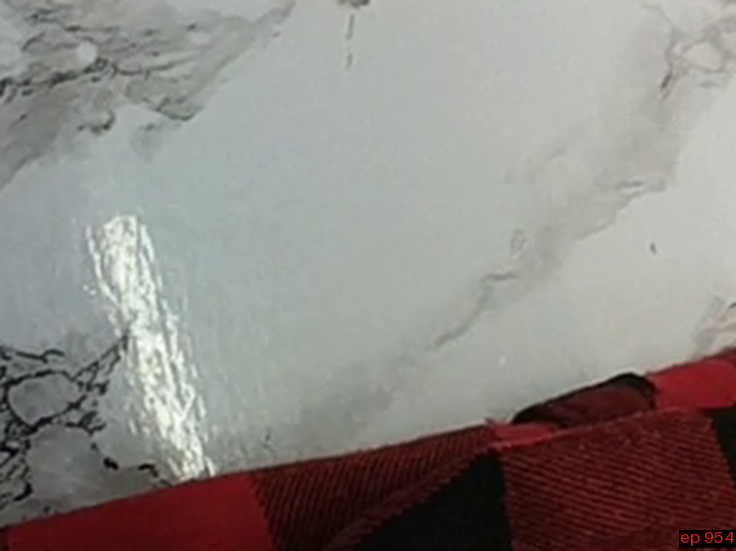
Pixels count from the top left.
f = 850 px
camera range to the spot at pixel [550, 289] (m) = 0.17
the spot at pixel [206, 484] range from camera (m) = 0.12
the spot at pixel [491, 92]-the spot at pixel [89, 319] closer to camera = spot at pixel [89, 319]
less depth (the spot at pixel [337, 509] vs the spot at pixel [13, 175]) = spot at pixel [337, 509]
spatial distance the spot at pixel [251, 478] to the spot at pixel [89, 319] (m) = 0.04
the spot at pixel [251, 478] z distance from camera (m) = 0.13
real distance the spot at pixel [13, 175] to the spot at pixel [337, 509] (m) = 0.08
